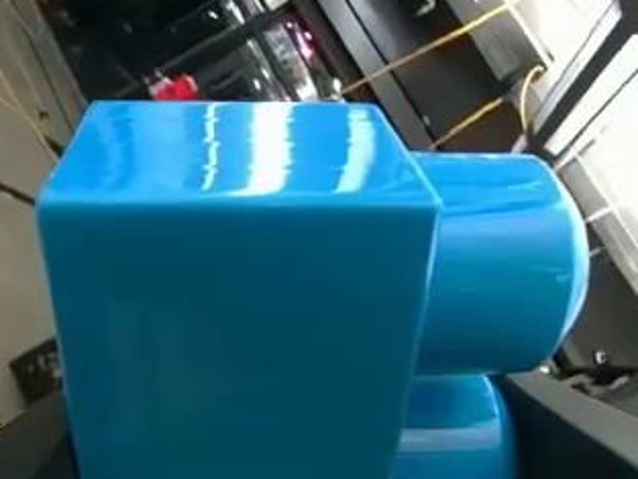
1. closer one? the surface at 56,215 / the surface at 610,90
a) the surface at 610,90 b) the surface at 56,215
b
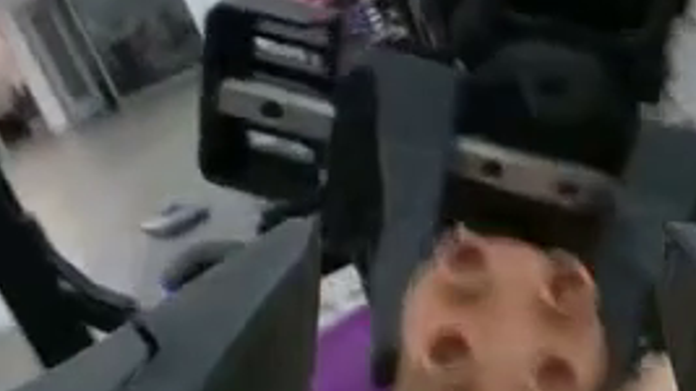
2. closer one? the surface at 535,74 / the surface at 116,61
a) the surface at 535,74 b) the surface at 116,61
a
